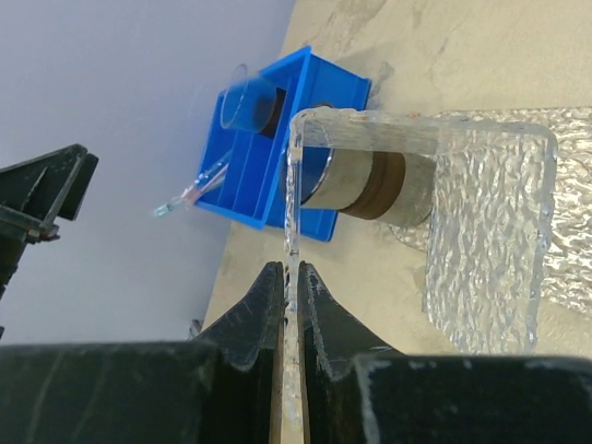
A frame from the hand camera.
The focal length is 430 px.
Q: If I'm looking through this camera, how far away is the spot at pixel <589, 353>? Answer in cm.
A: 22.7 cm
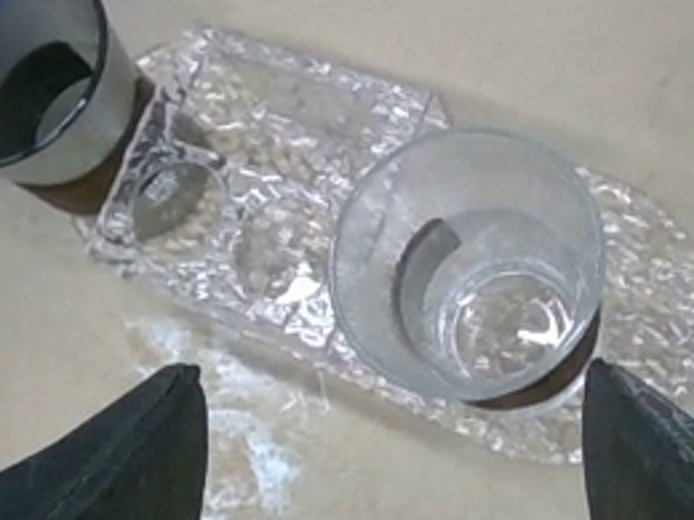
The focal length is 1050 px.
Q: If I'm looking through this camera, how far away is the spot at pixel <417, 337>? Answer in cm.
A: 36.0 cm
